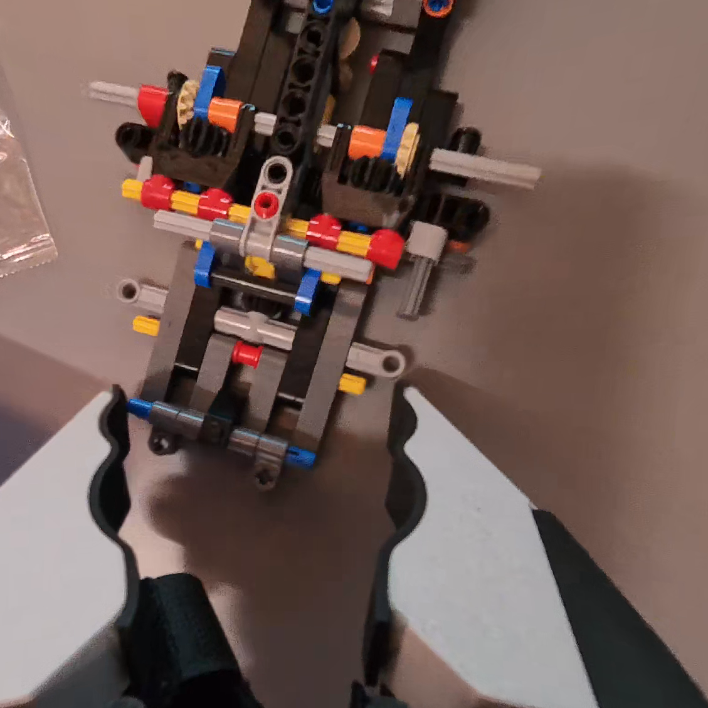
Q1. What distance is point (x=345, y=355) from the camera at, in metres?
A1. About 0.147 m.

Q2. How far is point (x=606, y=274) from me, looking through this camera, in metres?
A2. About 0.168 m.

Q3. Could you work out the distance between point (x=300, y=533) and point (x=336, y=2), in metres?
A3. About 0.142 m.

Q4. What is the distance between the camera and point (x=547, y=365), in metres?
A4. About 0.162 m.

